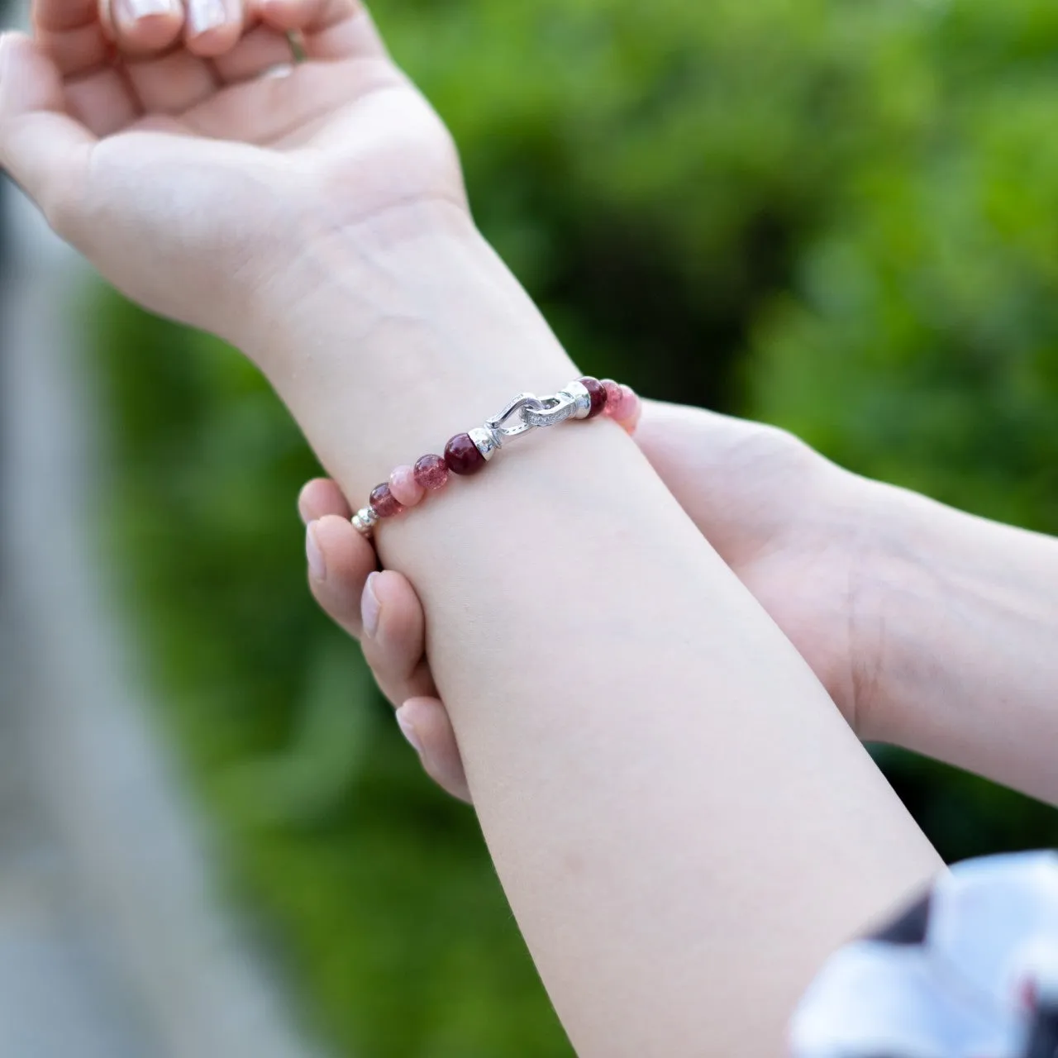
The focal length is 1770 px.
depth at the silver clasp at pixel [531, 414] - 0.344 meters
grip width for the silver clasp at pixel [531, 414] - 0.007 meters
